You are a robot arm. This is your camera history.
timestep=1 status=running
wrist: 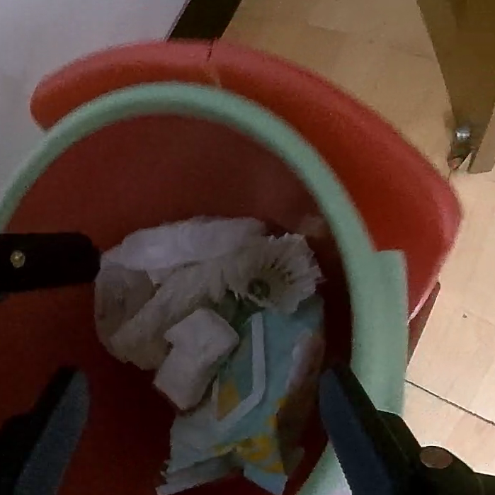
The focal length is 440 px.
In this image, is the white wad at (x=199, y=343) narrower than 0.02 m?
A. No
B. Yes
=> A
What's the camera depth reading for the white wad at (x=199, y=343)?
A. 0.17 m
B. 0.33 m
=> B
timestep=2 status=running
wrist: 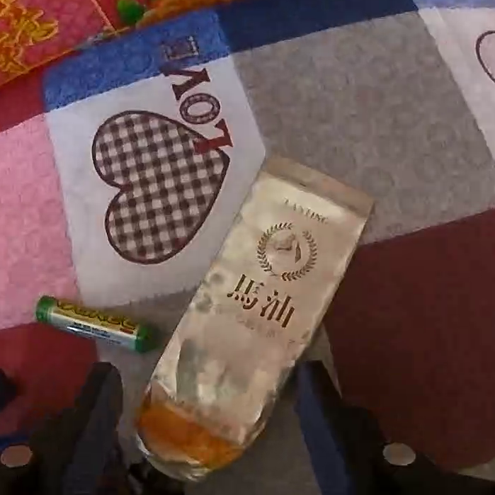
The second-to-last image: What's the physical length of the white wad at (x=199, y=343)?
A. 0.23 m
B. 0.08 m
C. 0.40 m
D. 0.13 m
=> B
